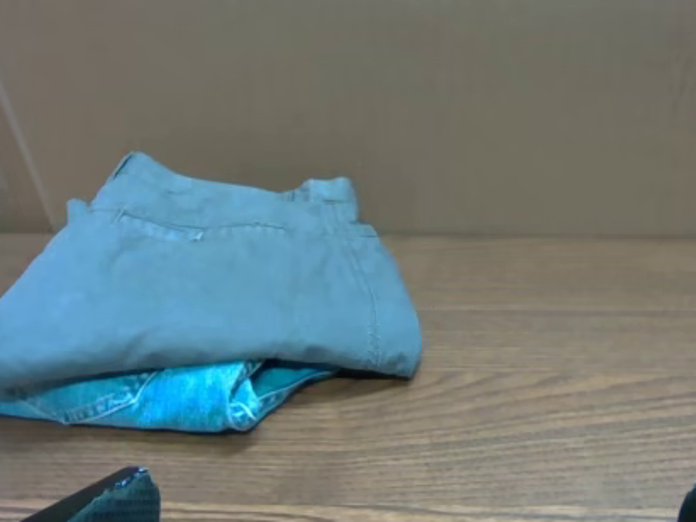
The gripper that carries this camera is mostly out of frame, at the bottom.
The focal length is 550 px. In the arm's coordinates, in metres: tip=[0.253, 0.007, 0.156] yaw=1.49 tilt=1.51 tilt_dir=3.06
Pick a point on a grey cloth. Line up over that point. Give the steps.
Grey cloth: at (197, 272)
Going straight down, the gripper lands: below the image
Offset right in the image ≈ -0.152 m
Offset up in the image ≈ 0.264 m
Image right, in the arm's axes = (cos(yaw), sin(yaw)) = (cos(1.49), sin(1.49)) = (0.081, 0.997)
Image up, in the arm's axes = (-sin(yaw), cos(yaw)) = (-0.997, 0.081)
Move = offset right × image right + offset up × image up = -0.152 × (0.081, 0.997) + 0.264 × (-0.997, 0.081) = (-0.276, -0.130) m
Goal = tip + move = (0.253, 0.007) + (-0.276, -0.130) = (-0.023, -0.123) m
Length of the move = √((-0.276)² + (-0.130)²) = 0.305 m
Lined up to begin with (within 0.02 m)? 0.305 ≥ 0.02, so no
